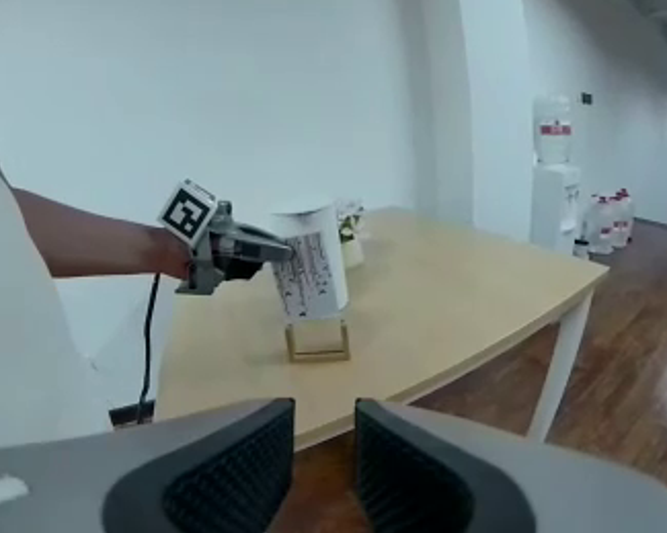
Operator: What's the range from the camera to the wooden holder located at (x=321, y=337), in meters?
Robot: 0.556 m
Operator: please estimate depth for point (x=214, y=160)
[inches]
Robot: 42.5 in
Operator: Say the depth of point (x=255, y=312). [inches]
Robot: 26.5 in
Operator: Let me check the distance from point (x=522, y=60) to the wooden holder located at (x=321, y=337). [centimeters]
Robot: 165.6 cm
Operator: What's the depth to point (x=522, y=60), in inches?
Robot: 48.8 in
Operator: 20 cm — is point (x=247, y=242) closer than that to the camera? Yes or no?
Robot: No
